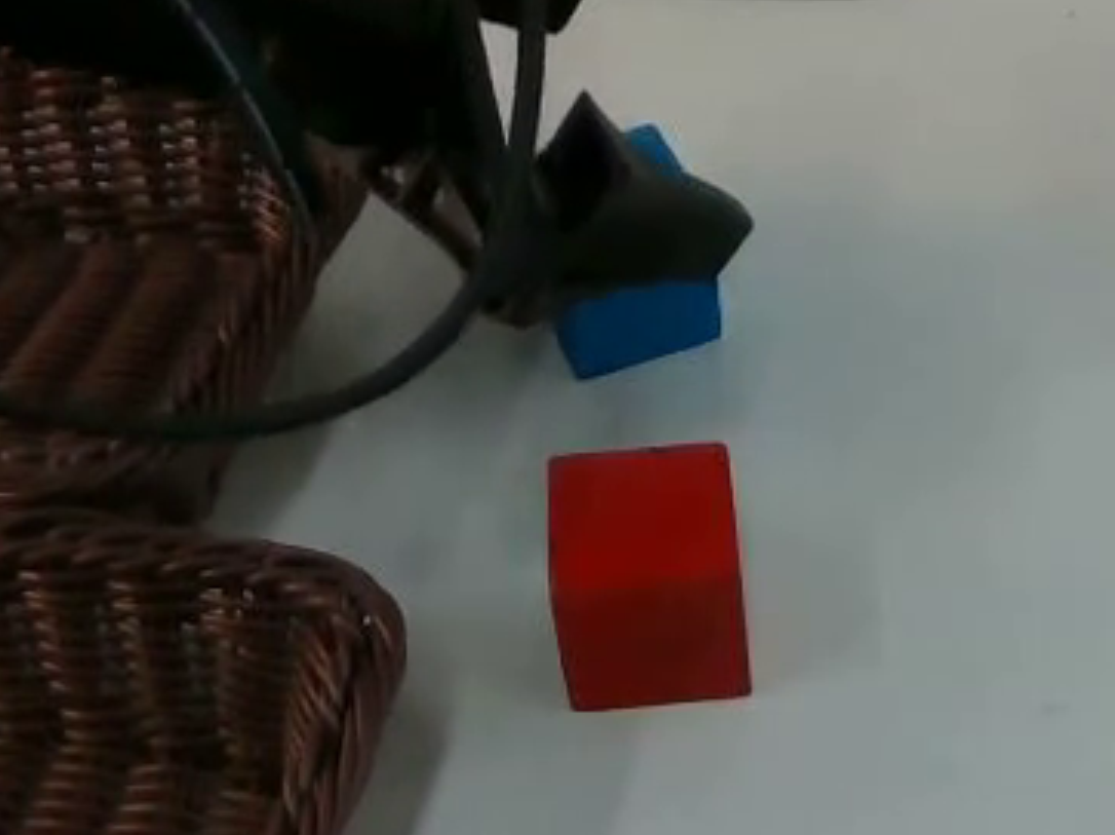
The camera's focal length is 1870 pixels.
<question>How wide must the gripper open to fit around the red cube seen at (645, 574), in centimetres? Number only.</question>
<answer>4.8</answer>
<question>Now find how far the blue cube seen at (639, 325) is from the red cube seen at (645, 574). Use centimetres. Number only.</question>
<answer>14.1</answer>
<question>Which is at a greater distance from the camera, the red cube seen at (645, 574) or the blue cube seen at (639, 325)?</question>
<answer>blue cube</answer>
